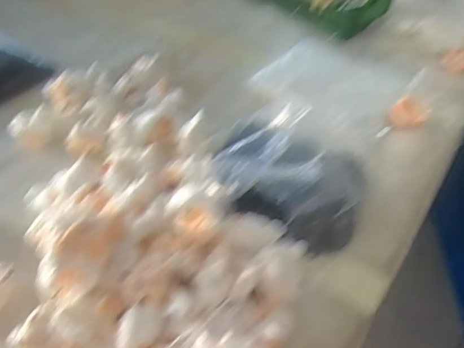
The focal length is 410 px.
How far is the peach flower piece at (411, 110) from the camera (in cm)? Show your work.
Edge pixels: (420, 101), (394, 127)
Real span ≈ 4.9 cm
Span in the image = √((420 - 394)² + (127 - 101)²) = 37 px
Depth = focal length × real span / span in the image = 410 × 4.9 / 37 = 54.3 cm
